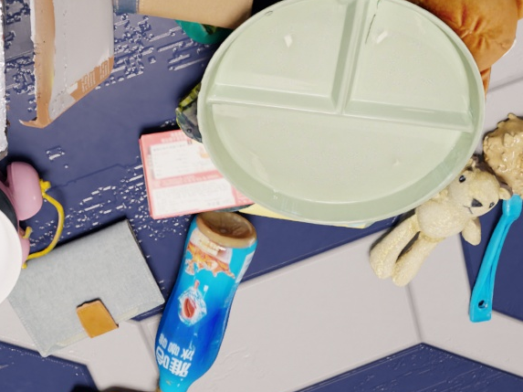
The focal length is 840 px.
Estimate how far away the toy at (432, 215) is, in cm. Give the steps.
Opposite edges: (379, 278), (495, 176)
Real span ≈ 15.2 cm
Apparent span = √((495 - 379)² + (278 - 176)²) = 154 px
Distance from the camera = focal length × real span / apparent span = 840 × 15.2 / 154 = 82.9 cm
